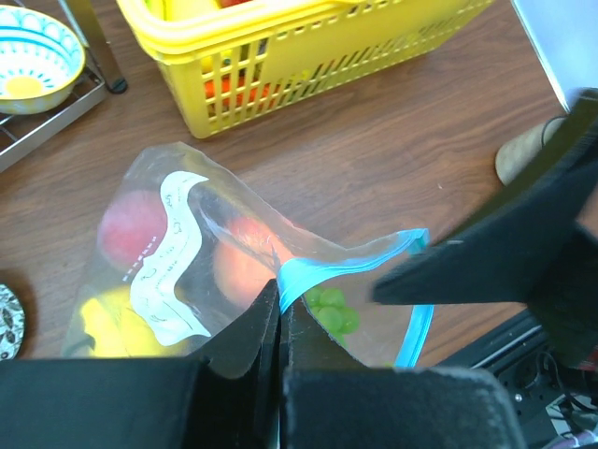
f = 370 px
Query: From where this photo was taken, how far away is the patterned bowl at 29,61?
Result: The depth is 0.369m.
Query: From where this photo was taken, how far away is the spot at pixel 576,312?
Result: The depth is 0.150m.
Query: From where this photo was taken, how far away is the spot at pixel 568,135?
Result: The depth is 0.141m.
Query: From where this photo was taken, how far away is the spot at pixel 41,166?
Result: The depth is 0.391m.
